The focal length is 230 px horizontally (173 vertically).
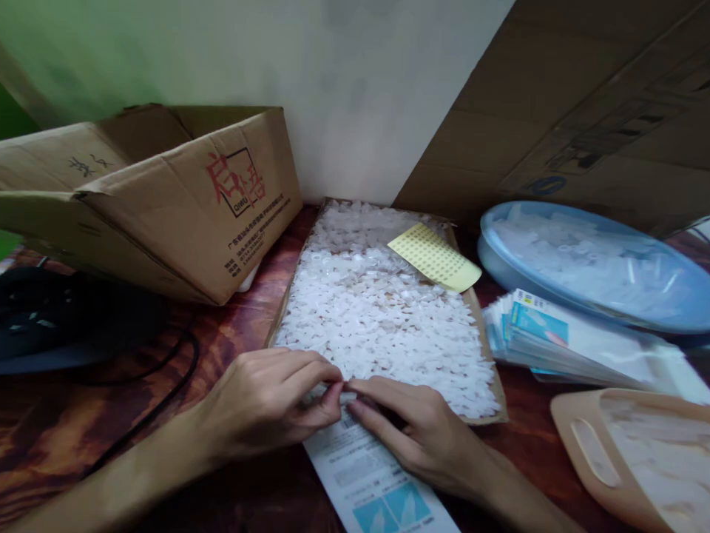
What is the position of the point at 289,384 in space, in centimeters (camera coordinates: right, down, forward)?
(-4.9, 11.5, 16.4)

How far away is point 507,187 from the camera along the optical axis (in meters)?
0.51

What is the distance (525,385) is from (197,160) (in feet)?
1.65

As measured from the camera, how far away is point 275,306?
12.75 inches

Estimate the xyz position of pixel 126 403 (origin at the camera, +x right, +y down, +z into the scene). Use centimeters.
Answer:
(-23.5, 18.8, 20.6)

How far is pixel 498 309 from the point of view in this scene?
1.151 feet

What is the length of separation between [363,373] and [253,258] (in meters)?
0.24

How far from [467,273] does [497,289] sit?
0.09 m

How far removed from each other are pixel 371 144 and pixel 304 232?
0.772 feet

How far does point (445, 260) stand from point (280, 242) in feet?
0.97

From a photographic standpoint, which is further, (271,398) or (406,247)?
(406,247)

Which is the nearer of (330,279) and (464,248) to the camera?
(330,279)

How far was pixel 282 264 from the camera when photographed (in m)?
0.38

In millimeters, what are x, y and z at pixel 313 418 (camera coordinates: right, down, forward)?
(-34, 158, 178)

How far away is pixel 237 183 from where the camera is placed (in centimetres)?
23.7

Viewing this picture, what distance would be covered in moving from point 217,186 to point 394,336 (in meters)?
0.32

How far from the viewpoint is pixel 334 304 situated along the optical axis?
33.5cm

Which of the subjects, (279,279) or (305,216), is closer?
(279,279)

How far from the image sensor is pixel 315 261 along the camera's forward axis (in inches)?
14.76

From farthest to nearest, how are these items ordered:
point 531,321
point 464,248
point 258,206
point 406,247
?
point 464,248 > point 406,247 > point 531,321 > point 258,206

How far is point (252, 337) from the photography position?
28.6 cm

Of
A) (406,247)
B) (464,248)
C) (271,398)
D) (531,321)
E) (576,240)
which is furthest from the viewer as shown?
(464,248)

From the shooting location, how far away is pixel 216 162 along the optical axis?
0.659 feet
